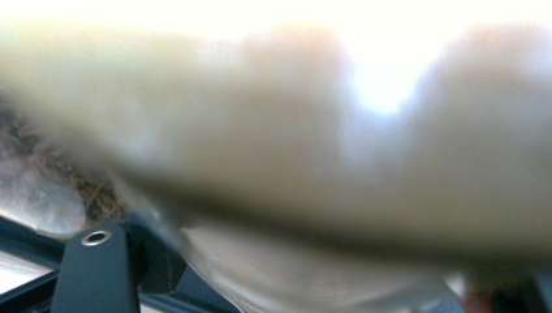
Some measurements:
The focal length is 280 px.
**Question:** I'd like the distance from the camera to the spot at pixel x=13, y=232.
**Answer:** The depth is 16.1 cm.

